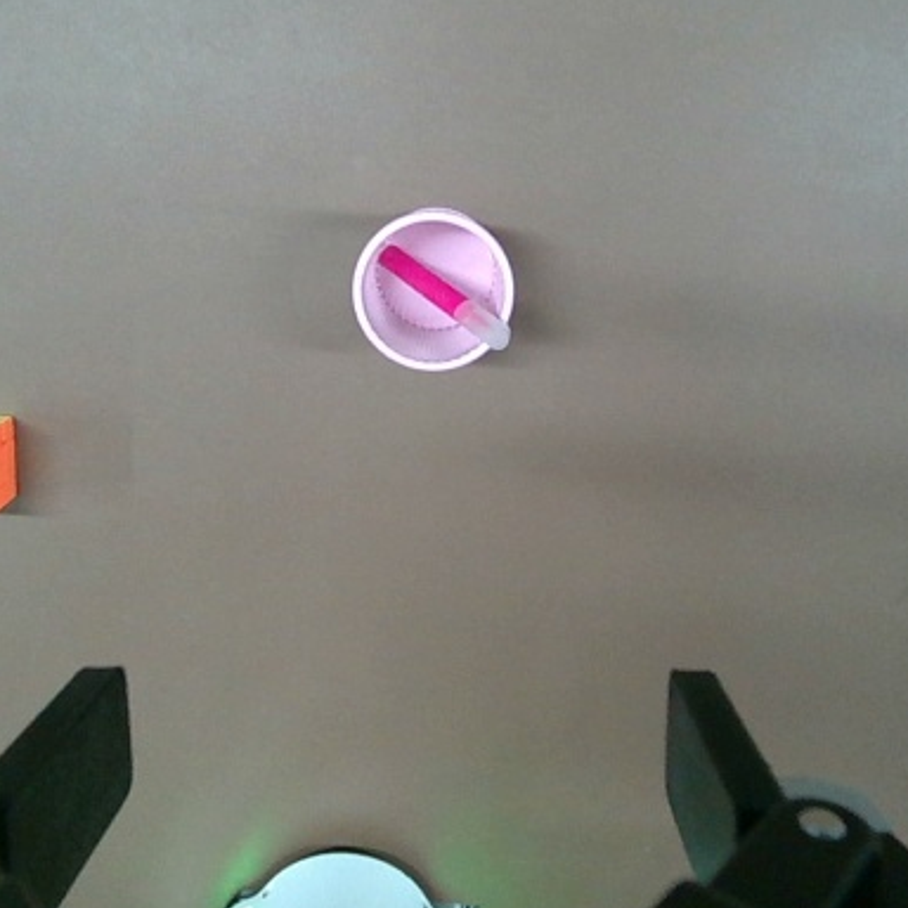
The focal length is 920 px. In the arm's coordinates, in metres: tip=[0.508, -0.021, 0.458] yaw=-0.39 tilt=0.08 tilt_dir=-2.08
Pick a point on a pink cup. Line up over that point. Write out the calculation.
Pink cup: pixel (429, 334)
Going straight down, the gripper lands at: (449, 356)
Offset right in the picture ~ -0.012 m
Offset up in the picture ~ 0.019 m
Picture right, in the arm's axes = (cos(yaw), sin(yaw)) = (cos(-0.39), sin(-0.39)) = (0.925, -0.380)
Picture up, in the arm's axes = (-sin(yaw), cos(yaw)) = (0.380, 0.925)
Move = offset right * picture right + offset up * picture up = -0.012 * (0.925, -0.380) + 0.019 * (0.380, 0.925) = (-0.004, 0.022) m
New position = tip + move = (0.508, -0.021) + (-0.004, 0.022) = (0.504, 0.001) m
Length of the move = sqrt((-0.004)**2 + 0.022**2) = 0.022 m
Already lined up (within 0.02 m)? 0.022 >= 0.02, so no
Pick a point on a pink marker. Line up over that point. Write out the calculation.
Pink marker: pixel (433, 287)
Going straight down, the gripper lands at: (449, 356)
Offset right in the picture ~ -0.007 m
Offset up in the picture ~ 0.052 m
Picture right, in the arm's axes = (cos(yaw), sin(yaw)) = (cos(-0.39), sin(-0.39)) = (0.925, -0.380)
Picture up, in the arm's axes = (-sin(yaw), cos(yaw)) = (0.380, 0.925)
Move = offset right * picture right + offset up * picture up = -0.007 * (0.925, -0.380) + 0.052 * (0.380, 0.925) = (0.013, 0.051) m
New position = tip + move = (0.508, -0.021) + (0.013, 0.051) = (0.521, 0.030) m
Length of the move = sqrt(0.013**2 + 0.051**2) = 0.053 m
Already lined up (within 0.02 m)? 0.053 >= 0.02, so no
